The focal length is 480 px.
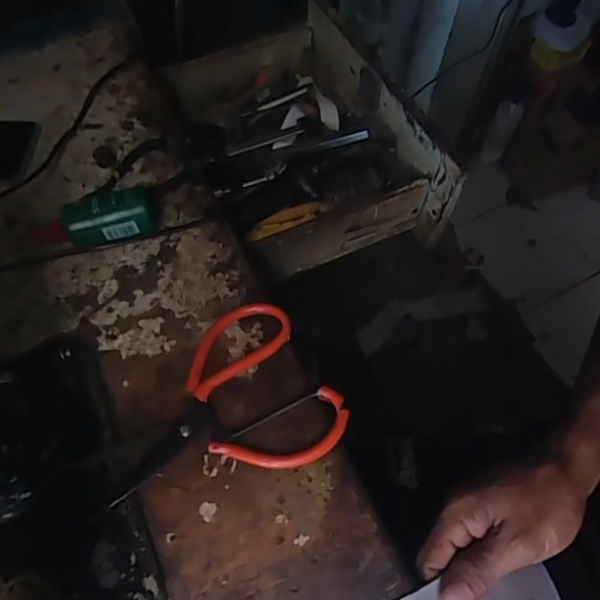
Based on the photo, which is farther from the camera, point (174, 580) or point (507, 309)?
point (507, 309)

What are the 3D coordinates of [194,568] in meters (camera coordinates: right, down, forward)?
(-0.072, 0.183, 0.324)

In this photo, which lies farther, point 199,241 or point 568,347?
point 568,347

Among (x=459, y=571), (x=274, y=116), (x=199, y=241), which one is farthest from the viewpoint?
(x=274, y=116)

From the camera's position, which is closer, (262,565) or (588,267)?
(262,565)

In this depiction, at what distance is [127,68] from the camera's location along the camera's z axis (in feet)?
1.74

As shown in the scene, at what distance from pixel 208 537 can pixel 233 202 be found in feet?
1.19

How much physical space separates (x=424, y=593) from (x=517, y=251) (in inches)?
45.95

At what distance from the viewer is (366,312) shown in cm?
122.2

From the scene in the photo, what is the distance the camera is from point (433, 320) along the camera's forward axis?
1212 mm

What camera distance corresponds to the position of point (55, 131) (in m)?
0.49

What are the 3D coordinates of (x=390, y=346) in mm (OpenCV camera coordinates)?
(215, 110, 1151)

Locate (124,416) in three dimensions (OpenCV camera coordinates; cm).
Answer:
(-13.6, 9.1, 37.0)

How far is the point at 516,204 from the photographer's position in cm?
140.0

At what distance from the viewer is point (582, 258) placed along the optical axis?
1285 millimetres

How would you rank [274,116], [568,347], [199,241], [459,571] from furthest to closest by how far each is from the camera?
[568,347] > [274,116] > [199,241] > [459,571]

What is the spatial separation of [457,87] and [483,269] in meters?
0.46

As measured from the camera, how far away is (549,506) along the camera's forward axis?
1.014ft

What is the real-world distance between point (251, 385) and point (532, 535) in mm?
215

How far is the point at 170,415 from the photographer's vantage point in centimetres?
36.8

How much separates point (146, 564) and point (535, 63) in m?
1.45

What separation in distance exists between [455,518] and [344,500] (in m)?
0.07

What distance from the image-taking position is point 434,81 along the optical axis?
105.9 centimetres
